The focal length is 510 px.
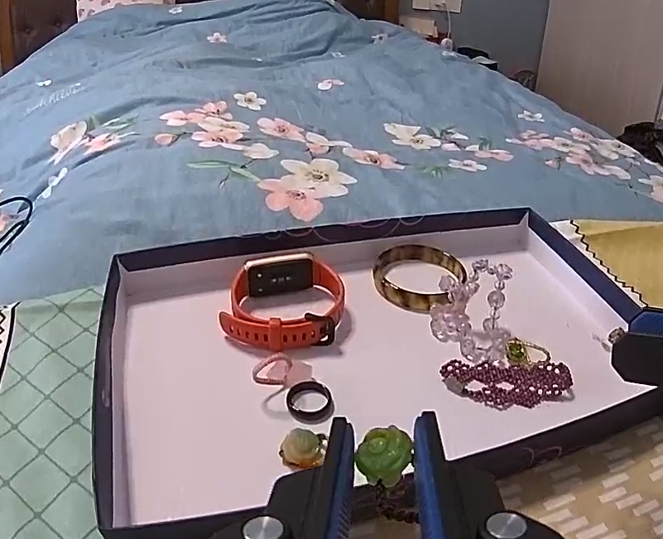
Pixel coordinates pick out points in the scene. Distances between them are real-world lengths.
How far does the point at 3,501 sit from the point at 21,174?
2.333 ft

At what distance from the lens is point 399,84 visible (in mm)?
1160

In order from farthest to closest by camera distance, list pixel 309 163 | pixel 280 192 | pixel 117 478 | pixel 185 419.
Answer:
pixel 309 163, pixel 280 192, pixel 185 419, pixel 117 478

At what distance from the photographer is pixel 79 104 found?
2.804 feet

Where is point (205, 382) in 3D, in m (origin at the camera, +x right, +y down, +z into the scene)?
(-0.066, 0.058, 0.255)

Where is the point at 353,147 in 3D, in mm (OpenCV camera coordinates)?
(34, -195, 803)

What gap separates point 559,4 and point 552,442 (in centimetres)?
270.5

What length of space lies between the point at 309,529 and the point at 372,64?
4.337 feet

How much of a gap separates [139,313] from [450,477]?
252mm

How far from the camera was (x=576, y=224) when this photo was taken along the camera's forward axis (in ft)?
1.29

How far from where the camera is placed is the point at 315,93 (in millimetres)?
1053

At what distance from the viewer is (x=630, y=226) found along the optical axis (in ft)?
1.32

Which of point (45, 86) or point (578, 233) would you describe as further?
point (45, 86)

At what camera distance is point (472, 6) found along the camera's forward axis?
2250 millimetres

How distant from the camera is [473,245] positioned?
0.36 metres

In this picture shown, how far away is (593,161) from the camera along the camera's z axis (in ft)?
2.70

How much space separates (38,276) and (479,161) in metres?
0.64

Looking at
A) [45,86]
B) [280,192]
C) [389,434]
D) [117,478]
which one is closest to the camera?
[389,434]

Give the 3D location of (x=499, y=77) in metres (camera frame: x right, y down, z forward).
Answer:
(0.452, -0.537, 1.285)

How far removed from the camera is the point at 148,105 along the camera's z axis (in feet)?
2.62

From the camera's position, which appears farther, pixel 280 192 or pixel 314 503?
pixel 280 192

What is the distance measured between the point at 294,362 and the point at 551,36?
8.857ft
